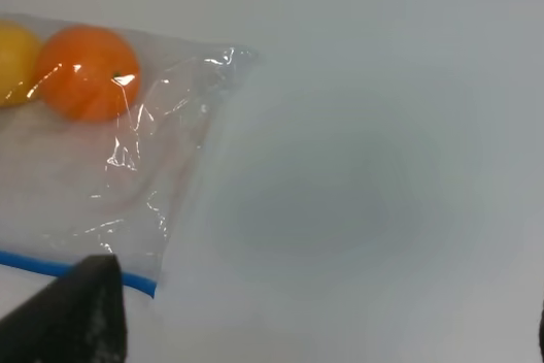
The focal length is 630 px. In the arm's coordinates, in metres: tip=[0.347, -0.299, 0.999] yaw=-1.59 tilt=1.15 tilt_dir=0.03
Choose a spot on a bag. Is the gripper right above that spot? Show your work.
Bag: pixel (75, 188)
Going straight down, the gripper lands: below the picture
Gap right in the picture ~ -0.186 m
Gap up in the picture ~ 0.223 m
Picture right, in the arm's axes = (cos(yaw), sin(yaw)) = (cos(-1.59), sin(-1.59)) = (-0.019, -1.000)
Picture up, in the arm's axes = (-sin(yaw), cos(yaw)) = (1.000, -0.019)
Move = gap right * picture right + gap up * picture up = -0.186 * (-0.019, -1.000) + 0.223 * (1.000, -0.019) = (0.227, 0.182) m
Target = tip + move = (0.347, -0.299) + (0.227, 0.182) = (0.574, -0.117) m
Length of the move = sqrt(0.227**2 + 0.182**2) = 0.291 m
Lined up (within 0.02 m)? 0.291 >= 0.02, so no
